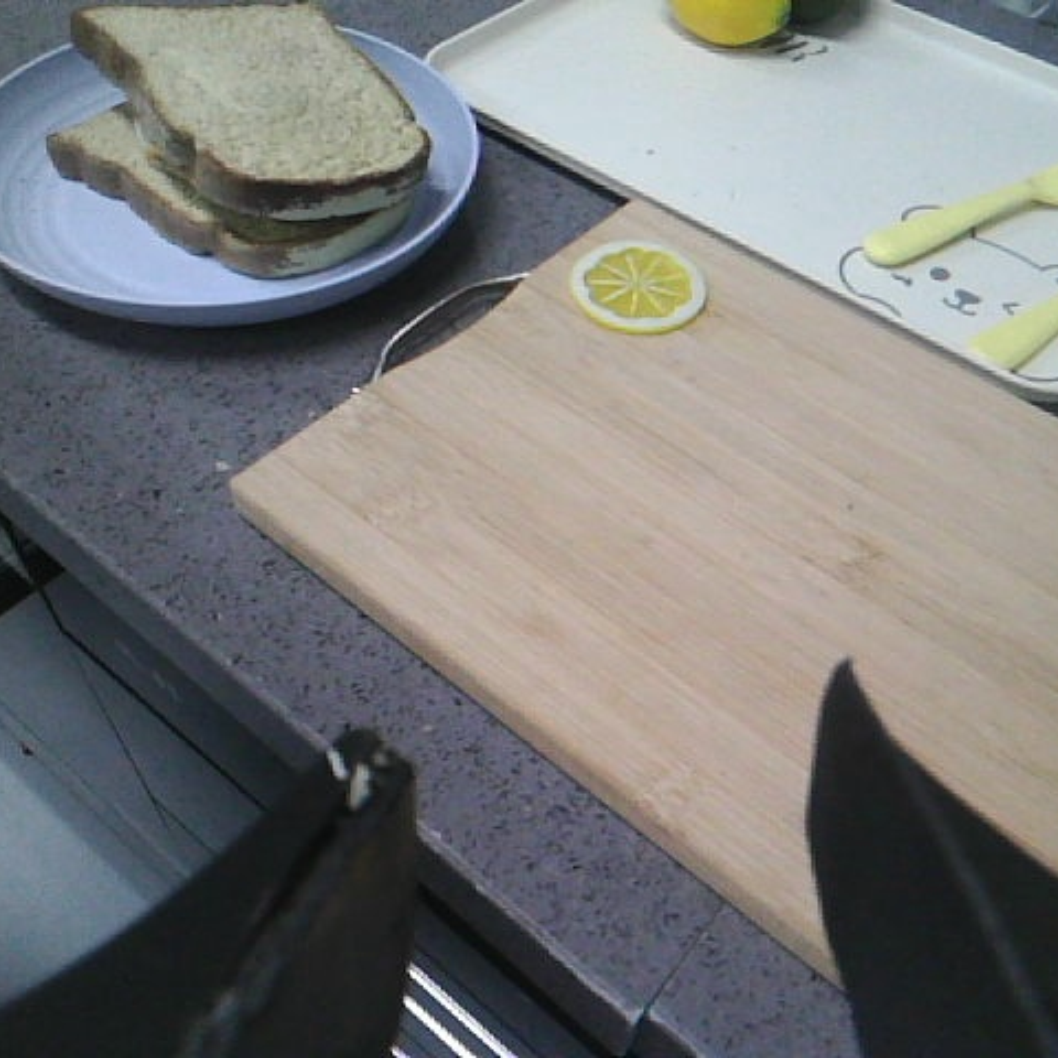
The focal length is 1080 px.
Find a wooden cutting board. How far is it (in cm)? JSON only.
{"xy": [638, 538], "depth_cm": 37.6}
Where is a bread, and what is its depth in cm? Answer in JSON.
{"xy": [254, 100], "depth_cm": 45.7}
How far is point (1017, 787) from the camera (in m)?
0.325
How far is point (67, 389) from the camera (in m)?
0.424
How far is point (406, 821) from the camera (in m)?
0.112
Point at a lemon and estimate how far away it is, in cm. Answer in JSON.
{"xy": [642, 287], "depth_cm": 45.7}
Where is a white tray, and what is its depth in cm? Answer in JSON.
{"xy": [794, 144], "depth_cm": 56.8}
